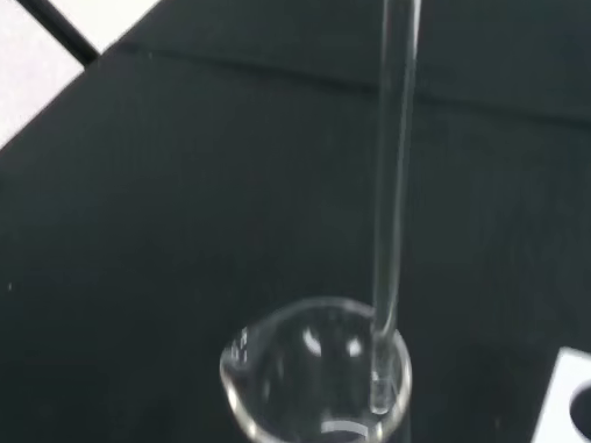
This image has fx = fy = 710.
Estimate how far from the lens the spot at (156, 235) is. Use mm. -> 455
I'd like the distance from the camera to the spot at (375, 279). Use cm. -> 39.8
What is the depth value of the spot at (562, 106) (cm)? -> 48.3
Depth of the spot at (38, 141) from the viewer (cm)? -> 53.6
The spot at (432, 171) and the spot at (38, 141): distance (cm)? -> 28.9
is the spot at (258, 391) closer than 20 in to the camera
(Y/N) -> Y
